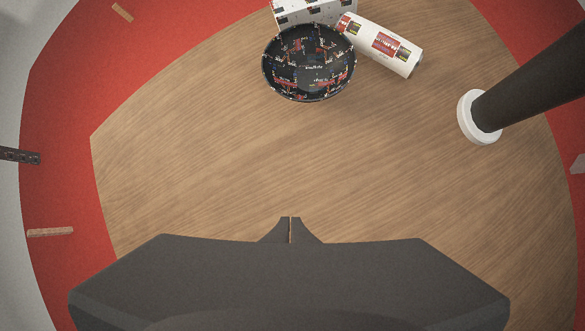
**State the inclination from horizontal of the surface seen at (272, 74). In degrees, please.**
60°

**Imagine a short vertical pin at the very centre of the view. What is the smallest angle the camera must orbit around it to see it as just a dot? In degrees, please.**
11°

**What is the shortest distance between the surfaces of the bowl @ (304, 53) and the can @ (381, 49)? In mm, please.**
12 mm

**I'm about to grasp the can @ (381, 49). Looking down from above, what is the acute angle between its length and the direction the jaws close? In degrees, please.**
33°

